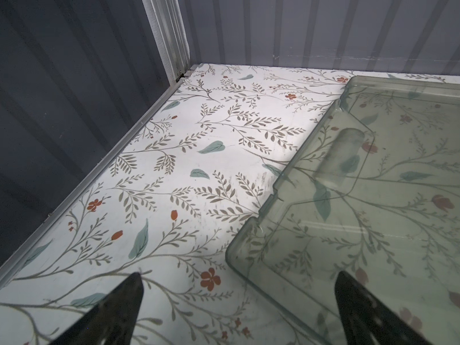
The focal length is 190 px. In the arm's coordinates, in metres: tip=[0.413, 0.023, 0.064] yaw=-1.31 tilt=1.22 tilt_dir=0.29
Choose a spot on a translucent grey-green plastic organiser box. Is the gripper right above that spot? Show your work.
Translucent grey-green plastic organiser box: pixel (390, 203)
Going straight down, the gripper lands at: (243, 307)
Gap right in the picture ~ 0.131 m
Gap up in the picture ~ 0.069 m
Picture right, in the arm's axes = (cos(yaw), sin(yaw)) = (cos(-1.31), sin(-1.31)) = (0.258, -0.966)
Picture up, in the arm's axes = (-sin(yaw), cos(yaw)) = (0.966, 0.258)
Move = gap right * picture right + gap up * picture up = 0.131 * (0.258, -0.966) + 0.069 * (0.966, 0.258) = (0.100, -0.109) m
New position = tip + move = (0.413, 0.023) + (0.100, -0.109) = (0.513, -0.086) m
Length of the move = sqrt(0.100**2 + (-0.109)**2) = 0.148 m
Lined up (within 0.02 m)? 0.148 >= 0.02, so no
